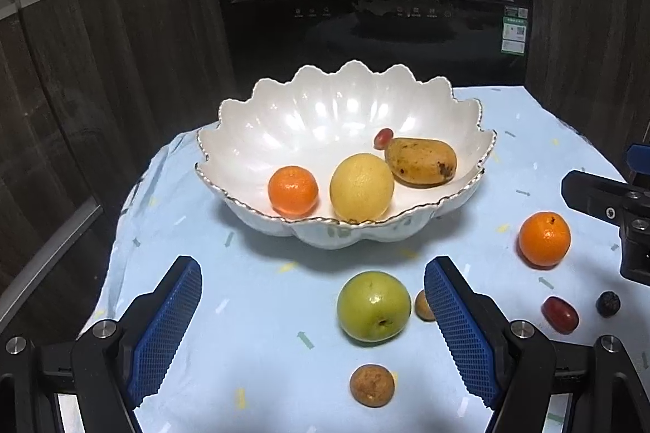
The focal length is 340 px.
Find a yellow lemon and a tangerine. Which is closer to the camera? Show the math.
Yellow lemon: pixel (361, 189), depth ≈ 26.5 cm
Tangerine: pixel (293, 189), depth ≈ 29.2 cm
Depths: 26.5 < 29.2
Answer: yellow lemon
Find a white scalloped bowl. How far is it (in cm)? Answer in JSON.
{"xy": [311, 121], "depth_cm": 41.7}
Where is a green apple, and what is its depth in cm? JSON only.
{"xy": [373, 302], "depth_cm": 19.3}
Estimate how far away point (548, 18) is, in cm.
43.1
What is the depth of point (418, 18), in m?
0.522
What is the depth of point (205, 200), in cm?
34.4
